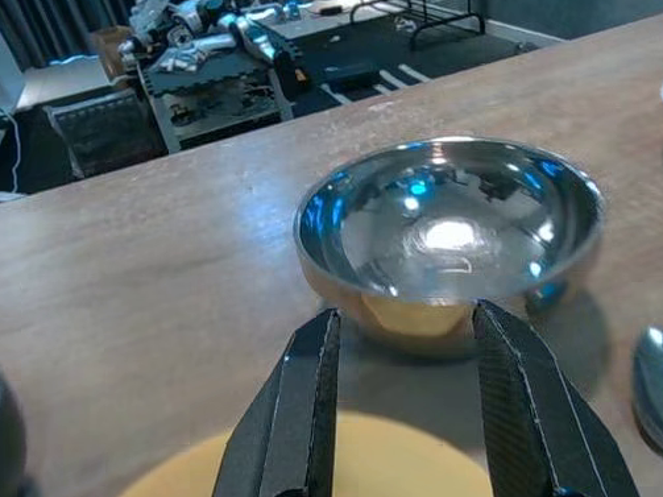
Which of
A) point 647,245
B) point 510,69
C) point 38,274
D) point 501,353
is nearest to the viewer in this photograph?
point 501,353

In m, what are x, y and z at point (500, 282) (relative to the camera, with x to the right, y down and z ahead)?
(0.089, 0.018, 0.276)

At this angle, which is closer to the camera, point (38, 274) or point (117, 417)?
point (117, 417)

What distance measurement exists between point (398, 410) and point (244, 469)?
0.21m

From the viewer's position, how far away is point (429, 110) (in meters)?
0.57

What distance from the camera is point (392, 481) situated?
224 millimetres

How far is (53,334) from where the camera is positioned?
0.36m

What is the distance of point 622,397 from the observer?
9.72 inches

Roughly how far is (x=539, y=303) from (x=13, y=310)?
1.178 feet

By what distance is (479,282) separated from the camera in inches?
11.01

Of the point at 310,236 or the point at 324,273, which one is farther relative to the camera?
the point at 310,236

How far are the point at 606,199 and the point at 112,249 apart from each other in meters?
0.38

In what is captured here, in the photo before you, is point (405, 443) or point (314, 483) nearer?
point (314, 483)

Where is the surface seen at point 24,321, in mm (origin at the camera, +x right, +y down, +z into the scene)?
(-213, 51, 383)

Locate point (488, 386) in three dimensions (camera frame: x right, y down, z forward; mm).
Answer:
(29, 25, 96)

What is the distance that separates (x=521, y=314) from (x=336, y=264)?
0.10 metres

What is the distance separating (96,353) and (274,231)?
0.503 feet

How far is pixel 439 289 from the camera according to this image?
0.28 meters

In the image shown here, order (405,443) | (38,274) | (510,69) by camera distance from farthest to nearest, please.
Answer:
(510,69), (38,274), (405,443)

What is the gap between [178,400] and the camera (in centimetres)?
29.7

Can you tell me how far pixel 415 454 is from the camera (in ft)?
0.75

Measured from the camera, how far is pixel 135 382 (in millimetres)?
313

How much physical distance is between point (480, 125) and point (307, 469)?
1.625 feet
